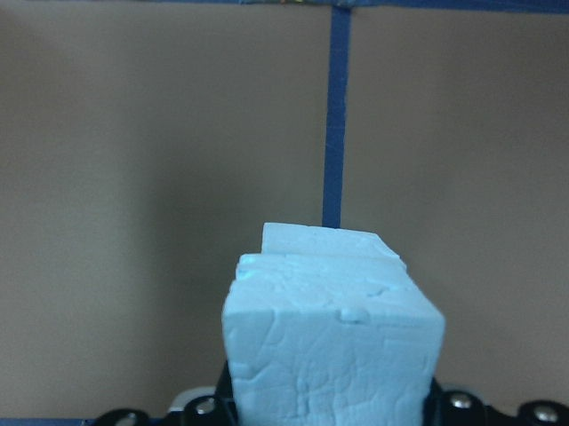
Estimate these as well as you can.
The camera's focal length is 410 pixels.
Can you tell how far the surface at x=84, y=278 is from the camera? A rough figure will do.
roughly 23 cm
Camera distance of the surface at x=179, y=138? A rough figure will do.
roughly 21 cm
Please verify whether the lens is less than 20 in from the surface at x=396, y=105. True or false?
true
